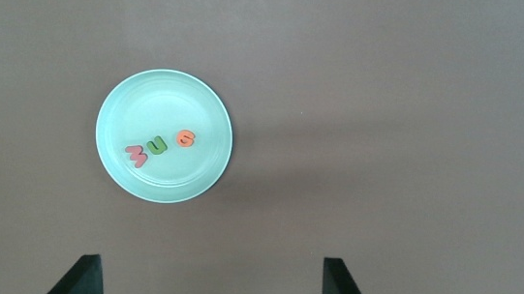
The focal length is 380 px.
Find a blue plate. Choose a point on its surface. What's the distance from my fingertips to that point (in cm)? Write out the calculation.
Where the fingertips would meet: at (216, 265), depth ≈ 16.4 cm
Blue plate: at (164, 127), depth ≈ 56.4 cm
Forward = object depth - fingertip depth = 56.4 - 16.4 = 40.0 cm
Right of the fingertips ≈ -10.4 cm
Down from the fingertips ≈ -6.3 cm
Distance = √(forward² + right² + down²) = √(40.0² + (-10.4)² + (-6.3)²) = 41.8 cm
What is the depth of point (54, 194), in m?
0.589
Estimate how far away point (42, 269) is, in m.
0.612
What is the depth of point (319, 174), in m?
0.576
